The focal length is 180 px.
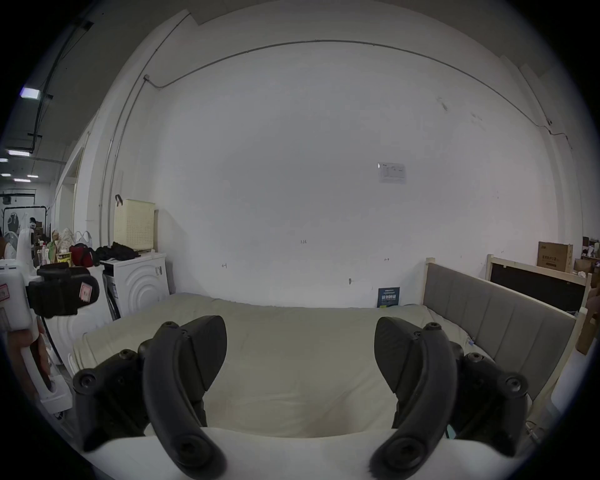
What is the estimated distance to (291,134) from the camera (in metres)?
1.22

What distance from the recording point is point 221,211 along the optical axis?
1.33m

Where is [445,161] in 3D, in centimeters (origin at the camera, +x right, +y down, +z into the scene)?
(121.4, -65.5, 105.6)

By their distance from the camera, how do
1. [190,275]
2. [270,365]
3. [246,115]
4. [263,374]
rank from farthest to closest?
[190,275], [246,115], [270,365], [263,374]

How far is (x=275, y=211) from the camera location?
4.169ft

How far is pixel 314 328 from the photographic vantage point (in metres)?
0.90

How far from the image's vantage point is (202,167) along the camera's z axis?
1.33 metres

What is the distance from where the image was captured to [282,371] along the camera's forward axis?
557 mm

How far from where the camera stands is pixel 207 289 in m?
1.37

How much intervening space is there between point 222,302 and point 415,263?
4.868ft

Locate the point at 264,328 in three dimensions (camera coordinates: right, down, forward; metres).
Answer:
(-0.198, 0.488, 0.888)

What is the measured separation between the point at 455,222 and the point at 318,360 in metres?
1.42

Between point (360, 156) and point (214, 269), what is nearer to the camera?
point (360, 156)

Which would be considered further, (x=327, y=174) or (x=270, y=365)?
(x=327, y=174)

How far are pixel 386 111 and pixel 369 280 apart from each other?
4.531 ft

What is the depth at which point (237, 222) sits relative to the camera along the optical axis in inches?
51.64

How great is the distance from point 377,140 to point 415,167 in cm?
36.0

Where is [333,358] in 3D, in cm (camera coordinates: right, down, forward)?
(14.0, 49.9, 63.6)

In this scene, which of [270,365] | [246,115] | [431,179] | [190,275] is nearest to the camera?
[270,365]

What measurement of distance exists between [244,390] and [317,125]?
1.63 m

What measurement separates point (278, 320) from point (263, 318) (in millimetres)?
99

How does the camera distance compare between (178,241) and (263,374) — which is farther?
(178,241)

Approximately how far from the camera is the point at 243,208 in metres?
1.30
